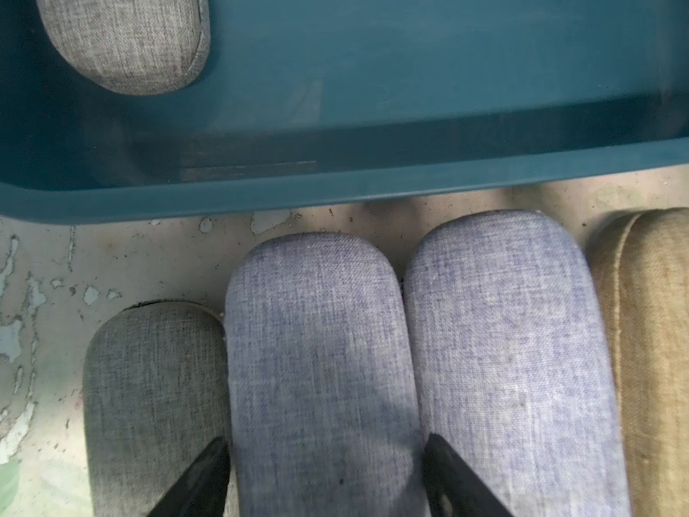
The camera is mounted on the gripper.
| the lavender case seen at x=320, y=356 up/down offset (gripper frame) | up 25 millimetres |
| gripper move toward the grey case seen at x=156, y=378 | left 66 millimetres, up 1 millimetre, forward 22 millimetres |
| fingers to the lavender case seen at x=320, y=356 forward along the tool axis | 7 millimetres |
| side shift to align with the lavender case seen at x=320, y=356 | left 2 millimetres |
